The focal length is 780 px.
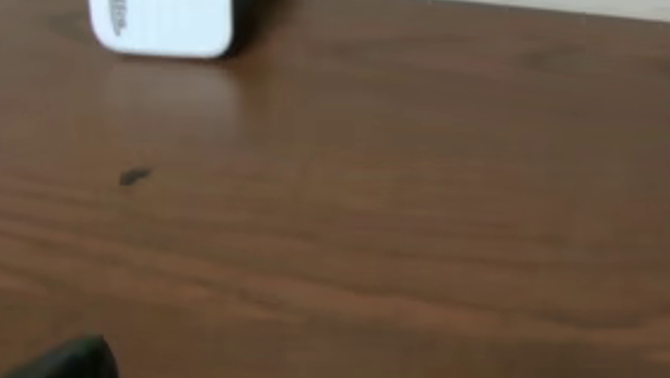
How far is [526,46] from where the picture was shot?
0.53m

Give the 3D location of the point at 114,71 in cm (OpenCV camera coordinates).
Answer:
(-13.1, -7.4, 51.3)

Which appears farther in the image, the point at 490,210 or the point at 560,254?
the point at 490,210

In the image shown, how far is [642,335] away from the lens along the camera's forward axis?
31.5cm

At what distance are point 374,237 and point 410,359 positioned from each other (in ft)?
0.25

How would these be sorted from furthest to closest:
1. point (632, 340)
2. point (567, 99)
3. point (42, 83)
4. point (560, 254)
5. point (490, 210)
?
point (42, 83)
point (567, 99)
point (490, 210)
point (560, 254)
point (632, 340)

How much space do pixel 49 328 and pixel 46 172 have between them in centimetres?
11.3

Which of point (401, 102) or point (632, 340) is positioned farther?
point (401, 102)

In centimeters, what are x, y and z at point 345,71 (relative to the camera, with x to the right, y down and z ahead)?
(0.8, -7.6, 50.7)

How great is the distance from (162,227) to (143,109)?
4.34 inches

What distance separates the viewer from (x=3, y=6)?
0.59m

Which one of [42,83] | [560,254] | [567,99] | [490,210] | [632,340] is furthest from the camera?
[42,83]

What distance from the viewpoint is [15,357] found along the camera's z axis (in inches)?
13.01

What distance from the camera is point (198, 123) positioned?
18.12 inches

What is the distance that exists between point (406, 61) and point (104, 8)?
0.19 metres

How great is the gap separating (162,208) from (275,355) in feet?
0.37

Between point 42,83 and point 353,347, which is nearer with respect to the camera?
point 353,347

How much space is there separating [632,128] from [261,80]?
230mm

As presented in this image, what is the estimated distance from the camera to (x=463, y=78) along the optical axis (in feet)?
1.64

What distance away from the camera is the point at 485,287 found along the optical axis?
344 mm

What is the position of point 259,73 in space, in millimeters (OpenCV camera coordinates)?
(-45, -73, 506)

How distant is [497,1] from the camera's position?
23.18 inches

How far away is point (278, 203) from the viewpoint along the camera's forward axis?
0.40 metres
